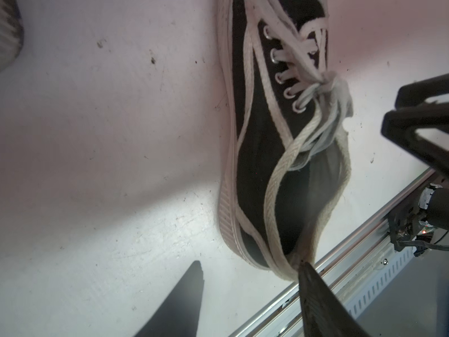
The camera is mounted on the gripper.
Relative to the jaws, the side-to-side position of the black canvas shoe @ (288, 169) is 2.6 cm to the right.
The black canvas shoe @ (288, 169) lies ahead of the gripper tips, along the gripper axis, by 4.7 cm.
